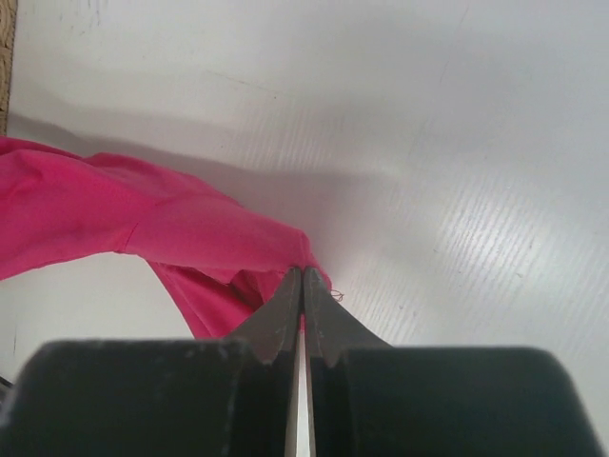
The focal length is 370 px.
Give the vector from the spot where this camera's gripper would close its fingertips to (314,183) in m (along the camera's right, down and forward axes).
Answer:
(0.009, -0.059, 0.157)

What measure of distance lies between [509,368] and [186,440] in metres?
0.028

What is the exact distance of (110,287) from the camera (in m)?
0.398

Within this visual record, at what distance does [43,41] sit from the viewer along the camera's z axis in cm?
36.9

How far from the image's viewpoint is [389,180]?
287mm

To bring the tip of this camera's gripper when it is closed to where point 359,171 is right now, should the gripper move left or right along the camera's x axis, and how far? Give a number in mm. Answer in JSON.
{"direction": "right", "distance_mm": 44}

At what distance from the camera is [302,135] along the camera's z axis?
30.3 cm

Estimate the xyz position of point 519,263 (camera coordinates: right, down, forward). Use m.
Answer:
(0.155, 0.022, 0.268)

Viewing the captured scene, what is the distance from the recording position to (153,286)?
378 millimetres

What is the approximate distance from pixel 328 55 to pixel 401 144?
8.9cm

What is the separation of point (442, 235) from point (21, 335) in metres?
0.509

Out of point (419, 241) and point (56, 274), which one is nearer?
point (419, 241)

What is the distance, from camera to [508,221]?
0.266 m

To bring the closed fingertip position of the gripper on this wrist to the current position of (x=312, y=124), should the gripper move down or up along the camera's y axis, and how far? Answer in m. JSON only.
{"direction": "up", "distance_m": 0.106}

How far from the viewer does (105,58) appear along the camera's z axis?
13.80 inches

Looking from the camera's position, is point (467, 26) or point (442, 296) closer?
point (467, 26)

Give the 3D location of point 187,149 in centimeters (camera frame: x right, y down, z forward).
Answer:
(-10.8, -7.7, 33.9)

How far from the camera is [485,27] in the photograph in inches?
9.83

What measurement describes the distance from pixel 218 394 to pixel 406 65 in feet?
0.940

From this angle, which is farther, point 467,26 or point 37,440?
point 467,26

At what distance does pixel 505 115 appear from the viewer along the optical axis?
25.5 centimetres

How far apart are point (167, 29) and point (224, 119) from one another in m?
0.096

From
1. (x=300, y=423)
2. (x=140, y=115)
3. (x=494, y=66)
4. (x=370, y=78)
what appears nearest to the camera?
(x=300, y=423)

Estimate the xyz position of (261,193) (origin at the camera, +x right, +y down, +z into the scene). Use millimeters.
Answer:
(-39, -35, 323)

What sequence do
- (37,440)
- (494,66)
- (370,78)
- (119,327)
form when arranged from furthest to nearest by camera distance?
(119,327), (370,78), (494,66), (37,440)

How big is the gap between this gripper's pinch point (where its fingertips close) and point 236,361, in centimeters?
11.6

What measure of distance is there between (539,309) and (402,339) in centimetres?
10.3
